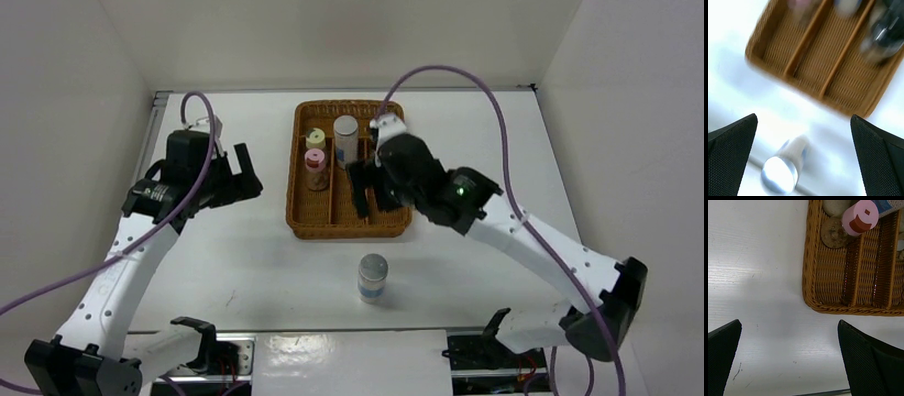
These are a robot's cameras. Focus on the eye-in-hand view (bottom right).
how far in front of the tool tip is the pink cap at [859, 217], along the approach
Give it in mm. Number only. 183
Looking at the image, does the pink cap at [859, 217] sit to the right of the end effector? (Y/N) Y.
